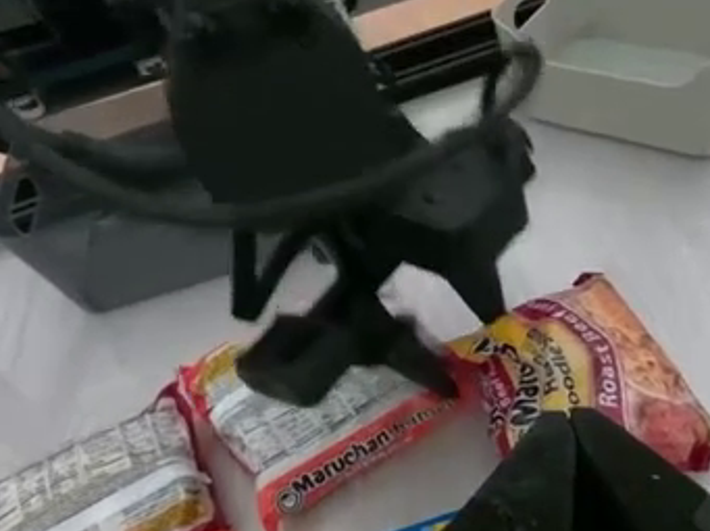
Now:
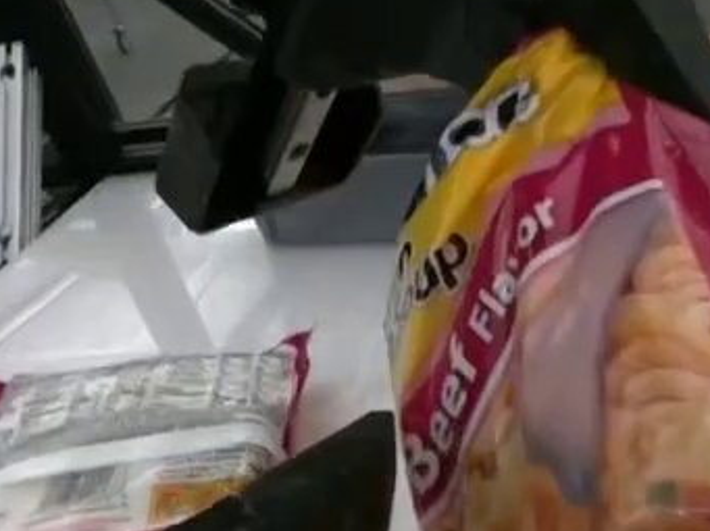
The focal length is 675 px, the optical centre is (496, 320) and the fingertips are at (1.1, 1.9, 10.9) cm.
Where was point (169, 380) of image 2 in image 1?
[90, 458]
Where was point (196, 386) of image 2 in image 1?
[114, 454]
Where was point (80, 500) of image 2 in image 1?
out of view
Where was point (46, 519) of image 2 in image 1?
out of view
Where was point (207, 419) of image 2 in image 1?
[138, 473]
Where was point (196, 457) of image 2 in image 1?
[146, 500]
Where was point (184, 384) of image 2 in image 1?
[104, 456]
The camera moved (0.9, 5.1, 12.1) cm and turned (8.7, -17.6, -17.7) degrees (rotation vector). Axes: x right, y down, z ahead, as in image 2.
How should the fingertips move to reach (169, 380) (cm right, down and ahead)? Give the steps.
Same point in image 1: (90, 458)
Lens distortion: small
Corrected for the turn = (90, 458) rotated by (-8.7, 17.6, 17.7) degrees = (291, 453)
Shift in x = 291 - 169 = 122 px
Pixels from centre = 291 - 496 = -205 px
Depth = (focal length * move right - pixels from centre * move ahead) / shift = (675 * 0.9 - (-205) * 12.1) / 122 = (607.5 - (-2480.5)) / 122 = 3088 / 122 = 25.3 cm
Right of the camera ~ -12.4 cm
Down from the camera ~ 2.2 cm
Offset = (right, down, depth) - fingertips = (-12.4, 2.2, 25.3) - (1.1, 1.9, 10.9) = (-13.5, 0.3, 14.4) cm
If I closed now, would that point be between the fingertips? no
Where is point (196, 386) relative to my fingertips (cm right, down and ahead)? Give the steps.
Same point in image 1: (114, 454)
Lens distortion: small
Corrected for the turn = (114, 454) rotated by (-8.7, 17.6, 17.7) degrees = (310, 457)
Shift in x = 310 - 196 = 114 px
Pixels from centre = 310 - 496 = -186 px
Depth = (focal length * move right - pixels from centre * move ahead) / shift = (675 * 0.9 - (-186) * 12.1) / 114 = (607.5 - (-2250.6)) / 114 = 2858.1 / 114 = 25.1 cm
Right of the camera = (x - centre x) * depth / focal length = (196 - 496) * 25.1 / 675 = -11.2 cm
Down from the camera = (y - centre y) * depth / focal length = (386 - 320) * 25.1 / 675 = 2.5 cm
Offset = (right, down, depth) - fingertips = (-11.2, 2.5, 25.1) - (1.1, 1.9, 10.9) = (-12.3, 0.6, 14.2) cm
If I closed now, would that point be between the fingertips? no
